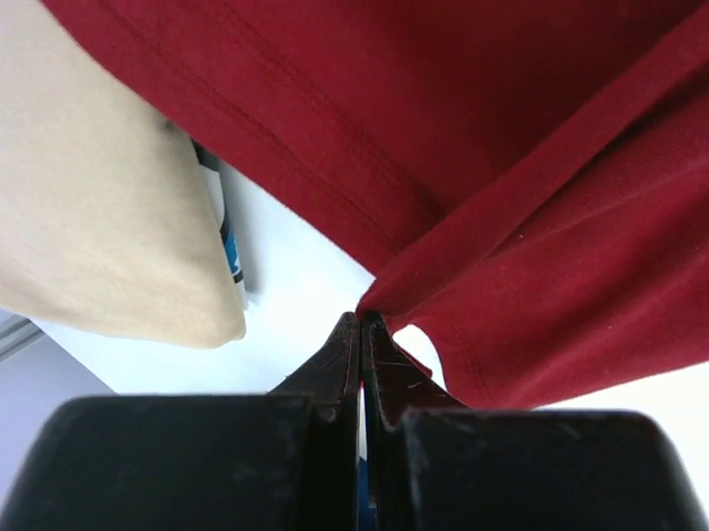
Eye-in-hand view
Prompt: Quick one: depth of the spot at pixel (242, 300) in cm? A rough figure will do. Digits only.
Response: 25

Prompt: Quick one: depth of the spot at pixel (671, 320) in cm? A rough figure will do. Digits only.
Response: 15

Prompt: Quick one: depth of the spot at pixel (293, 69) in cm? A rough figure will do. Digits only.
Response: 15

Prompt: Quick one: depth of the spot at pixel (464, 365) in cm? A rough figure will do. Digits only.
Response: 21

Prompt: Quick one: depth of the spot at pixel (653, 313) in cm? A rough figure will do. Digits only.
Response: 15

